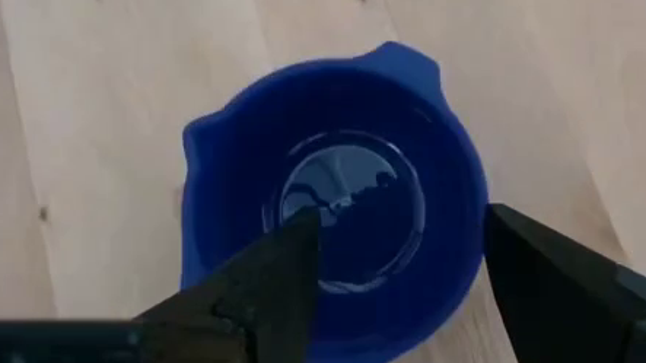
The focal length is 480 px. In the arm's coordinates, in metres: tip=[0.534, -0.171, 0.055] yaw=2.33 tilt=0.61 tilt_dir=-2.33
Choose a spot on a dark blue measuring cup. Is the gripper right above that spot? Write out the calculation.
Dark blue measuring cup: pixel (340, 206)
Going straight down, the gripper lands at: (394, 234)
Error right in the picture ≈ -0.016 m
Error up in the picture ≈ 0.009 m
Picture right, in the arm's axes = (cos(yaw), sin(yaw)) = (cos(2.33), sin(2.33)) = (-0.688, 0.725)
Picture up, in the arm's axes = (-sin(yaw), cos(yaw)) = (-0.725, -0.688)
Move = error right × picture right + error up × picture up = -0.016 × (-0.688, 0.725) + 0.009 × (-0.725, -0.688) = (0.004, -0.018) m
Target = tip + move = (0.534, -0.171) + (0.004, -0.018) = (0.538, -0.189) m
Distance to move = √(0.004² + (-0.018)²) = 0.018 m
Lined up (within 0.02 m)? 0.018 < 0.02, so yes
